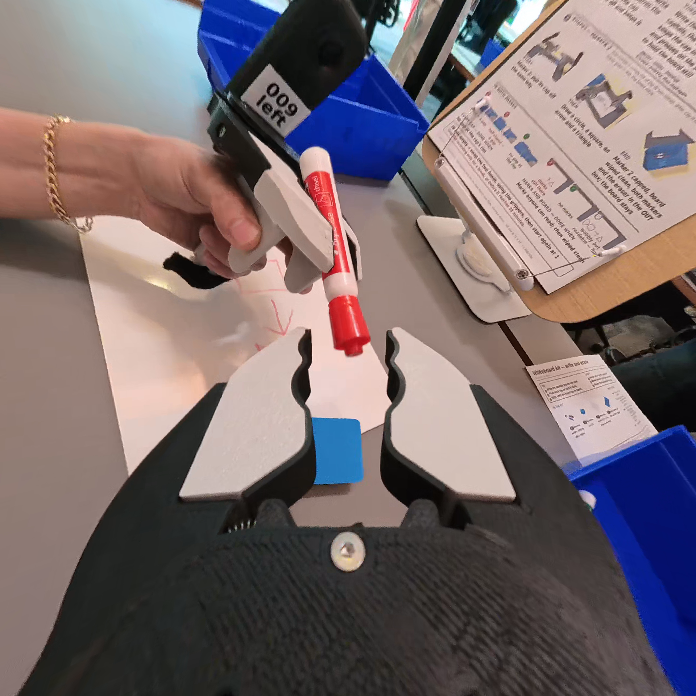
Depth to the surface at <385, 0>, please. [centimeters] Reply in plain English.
As far as I can tell, the surface at <385, 0> is 267.6 centimetres from the camera.
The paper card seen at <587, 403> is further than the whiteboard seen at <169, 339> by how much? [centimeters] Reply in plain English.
Relative to the camera, the paper card seen at <587, 403> is deeper than the whiteboard seen at <169, 339> by 20.7 centimetres.
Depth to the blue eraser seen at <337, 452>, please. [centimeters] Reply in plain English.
The depth of the blue eraser seen at <337, 452> is 23.1 centimetres.
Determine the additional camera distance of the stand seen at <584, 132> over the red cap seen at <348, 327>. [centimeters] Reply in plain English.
The range offset of the stand seen at <584, 132> beyond the red cap seen at <348, 327> is 18.9 centimetres.
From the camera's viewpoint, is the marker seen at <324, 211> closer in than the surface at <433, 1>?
yes
